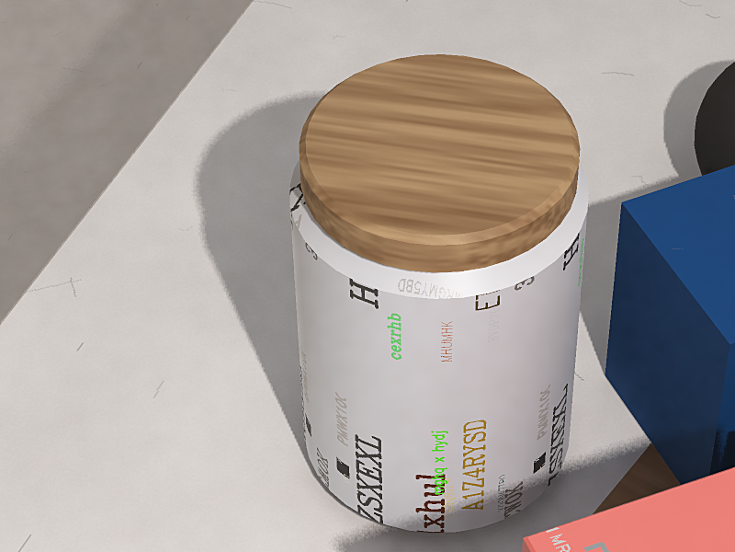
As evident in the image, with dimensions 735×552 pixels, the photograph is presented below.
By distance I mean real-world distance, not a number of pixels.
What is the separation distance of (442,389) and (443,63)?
100 mm

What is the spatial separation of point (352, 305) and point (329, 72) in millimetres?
251

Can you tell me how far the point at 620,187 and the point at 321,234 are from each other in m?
0.22

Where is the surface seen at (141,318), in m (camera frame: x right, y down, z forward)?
(-0.081, 0.015, 0.751)

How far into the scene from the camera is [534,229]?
0.59 m

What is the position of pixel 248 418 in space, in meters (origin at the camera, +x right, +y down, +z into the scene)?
(-0.041, 0.049, 0.718)

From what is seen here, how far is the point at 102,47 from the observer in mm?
2097

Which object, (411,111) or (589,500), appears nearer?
(411,111)

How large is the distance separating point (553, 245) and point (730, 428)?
9.6 cm

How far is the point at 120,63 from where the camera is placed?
2078mm

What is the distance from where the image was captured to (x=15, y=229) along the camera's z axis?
1.92 metres

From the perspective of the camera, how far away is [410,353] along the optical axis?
0.61m

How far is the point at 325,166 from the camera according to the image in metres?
0.61

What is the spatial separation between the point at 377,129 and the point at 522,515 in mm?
148

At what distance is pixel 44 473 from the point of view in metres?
0.70

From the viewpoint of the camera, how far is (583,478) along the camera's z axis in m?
0.70

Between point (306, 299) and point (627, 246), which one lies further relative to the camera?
point (627, 246)

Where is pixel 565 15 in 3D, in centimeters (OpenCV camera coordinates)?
(8.2, -10.8, 86.7)

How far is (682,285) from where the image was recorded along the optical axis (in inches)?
25.33
